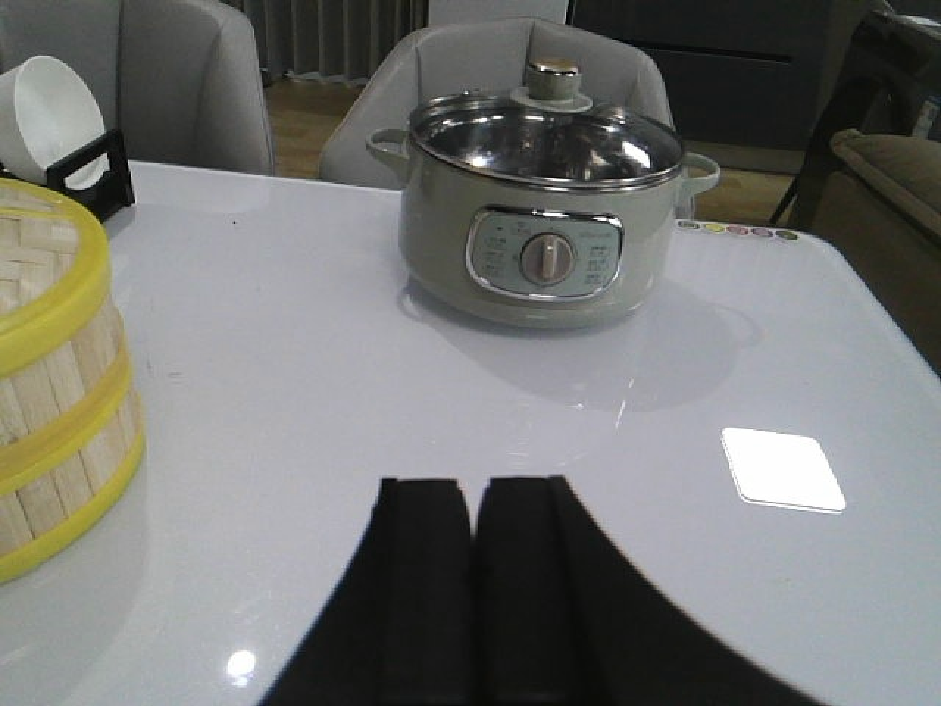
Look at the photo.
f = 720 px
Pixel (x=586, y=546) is twenty-six centimetres above the table.
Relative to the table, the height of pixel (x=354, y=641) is twenty-six centimetres.
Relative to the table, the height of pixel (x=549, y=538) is twenty-six centimetres.
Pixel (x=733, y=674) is twenty-seven centimetres above the table.
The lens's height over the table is thirty-three centimetres.
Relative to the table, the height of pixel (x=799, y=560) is zero centimetres.
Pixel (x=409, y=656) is twenty-six centimetres above the table.
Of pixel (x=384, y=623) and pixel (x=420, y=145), pixel (x=420, y=145) is lower.
